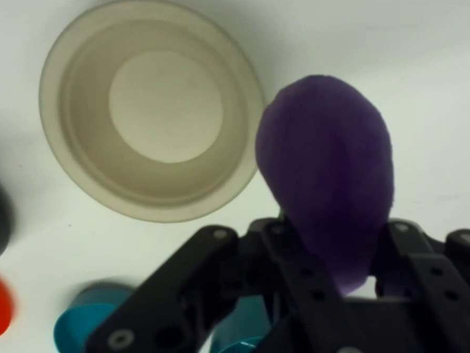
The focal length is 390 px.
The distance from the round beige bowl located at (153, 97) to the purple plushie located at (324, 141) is 19.8 centimeters.
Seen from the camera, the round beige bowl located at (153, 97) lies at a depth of 29.3 centimeters.
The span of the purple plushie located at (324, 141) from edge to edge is 4.2 centimeters.
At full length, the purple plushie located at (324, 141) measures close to 6.0 centimeters.
